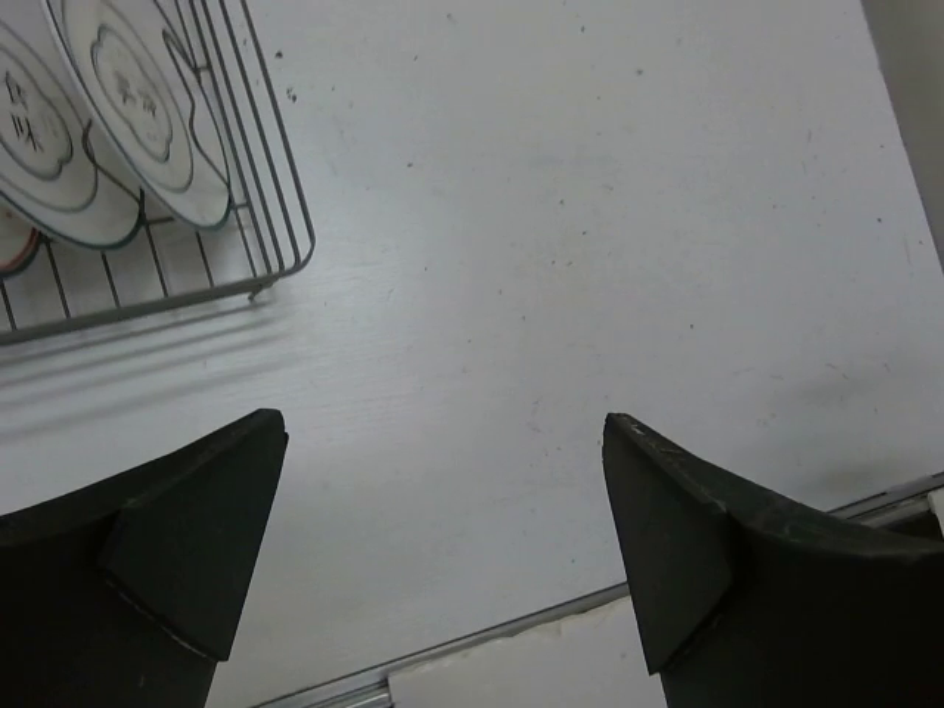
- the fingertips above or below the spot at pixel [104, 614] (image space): above
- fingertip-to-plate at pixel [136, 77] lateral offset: 19.3 cm left
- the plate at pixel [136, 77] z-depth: 34.6 cm
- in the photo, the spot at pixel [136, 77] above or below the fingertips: above
